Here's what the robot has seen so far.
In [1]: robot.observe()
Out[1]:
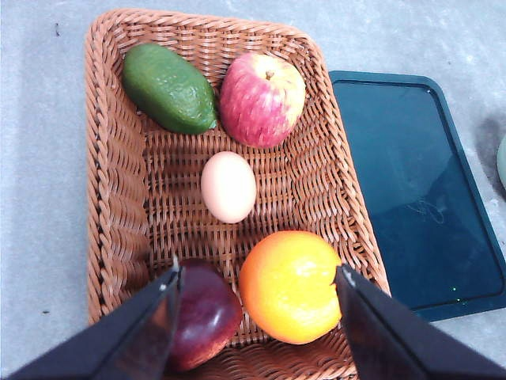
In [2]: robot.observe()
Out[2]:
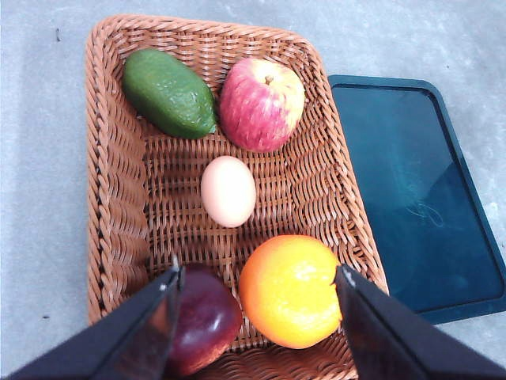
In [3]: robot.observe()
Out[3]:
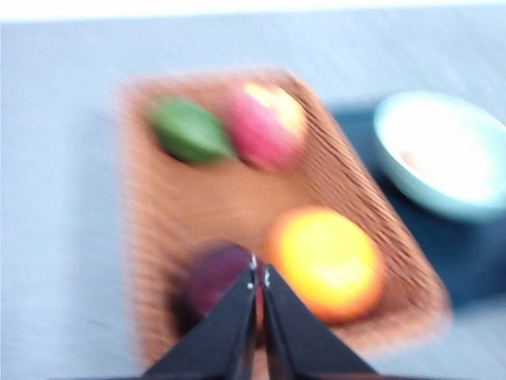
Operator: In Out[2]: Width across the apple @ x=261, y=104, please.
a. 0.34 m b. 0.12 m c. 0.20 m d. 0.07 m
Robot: d. 0.07 m
